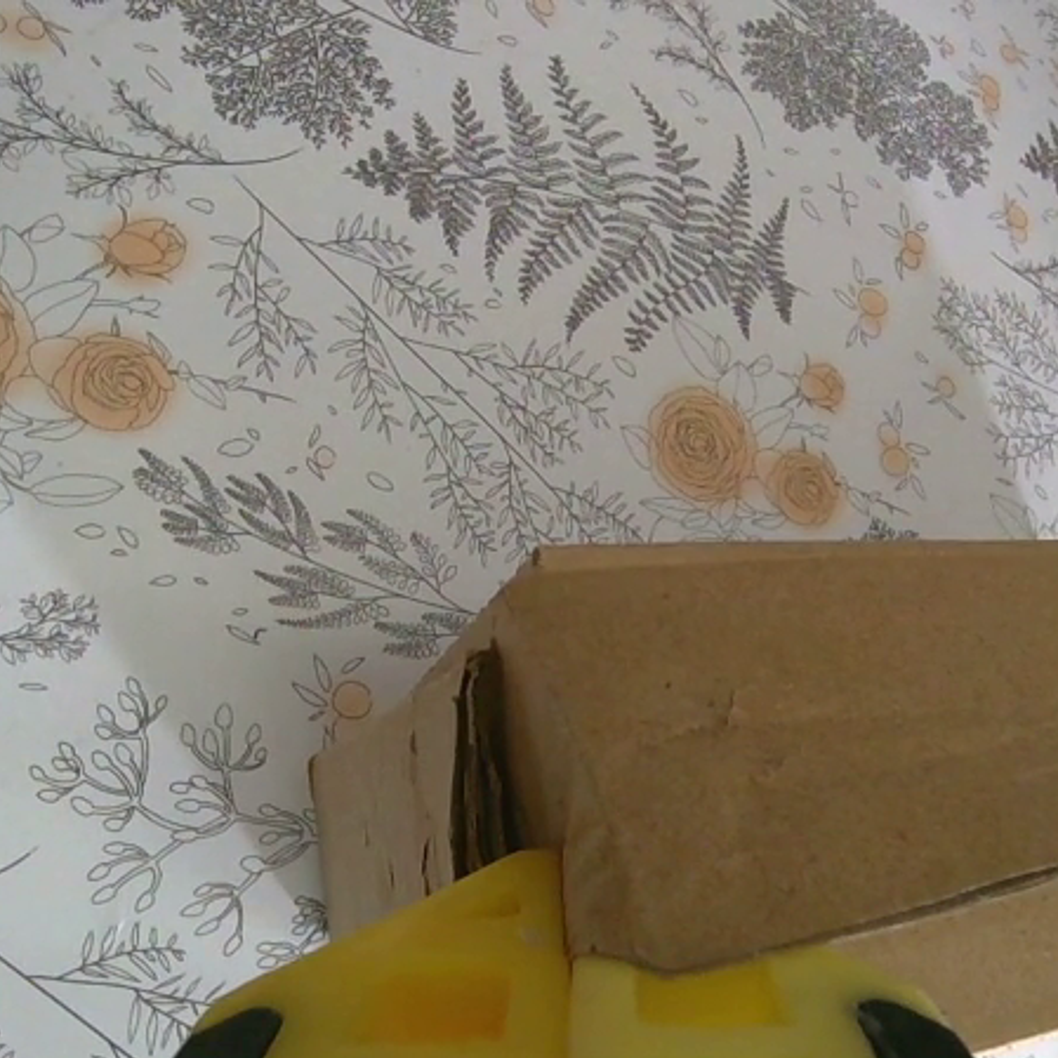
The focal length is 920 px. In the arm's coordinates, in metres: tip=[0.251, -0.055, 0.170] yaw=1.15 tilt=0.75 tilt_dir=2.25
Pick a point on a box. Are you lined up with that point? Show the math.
Box: at (898, 734)
Where the gripper would land if lowered vertically: (389, 838)
Error right in the picture ≈ 0.030 m
Error up in the picture ≈ 0.016 m
Picture right, in the arm's axes = (cos(yaw), sin(yaw)) = (cos(1.15), sin(1.15)) = (0.408, 0.913)
Picture up, in the arm's axes = (-sin(yaw), cos(yaw)) = (-0.913, 0.408)
Move = error right × picture right + error up × picture up = 0.030 × (0.408, 0.913) + 0.016 × (-0.913, 0.408) = (-0.002, 0.034) m
Target = tip + move = (0.251, -0.055) + (-0.002, 0.034) = (0.249, -0.021) m
Distance to move = √((-0.002)² + 0.034²) = 0.034 m
Lined up (within 0.02 m)? 0.034 ≥ 0.02, so no
